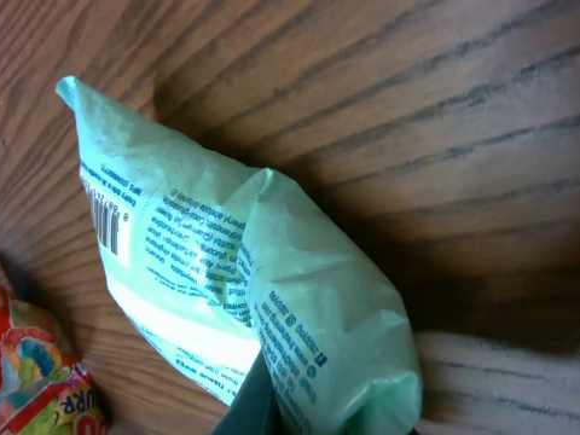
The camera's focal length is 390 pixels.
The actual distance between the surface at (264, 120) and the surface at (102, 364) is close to 20.5 centimeters.
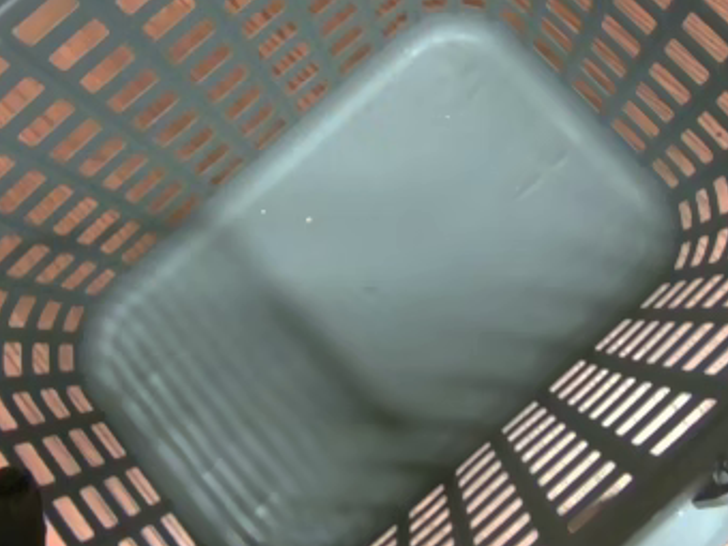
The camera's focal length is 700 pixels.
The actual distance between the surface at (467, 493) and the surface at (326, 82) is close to 25.5 centimeters.
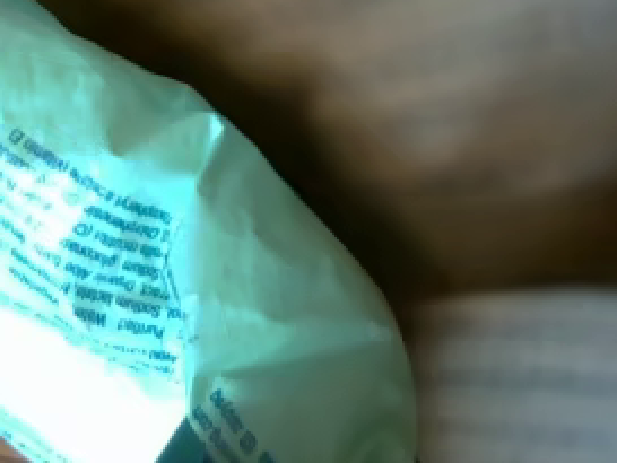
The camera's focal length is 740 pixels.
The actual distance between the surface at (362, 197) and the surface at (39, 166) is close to 4.5 centimeters.
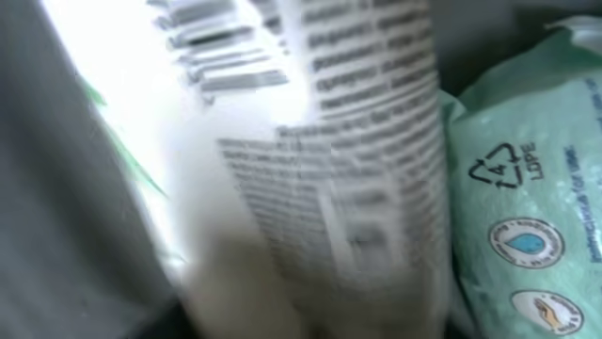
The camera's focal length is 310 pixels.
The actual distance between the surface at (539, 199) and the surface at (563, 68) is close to 3.4 centimeters.
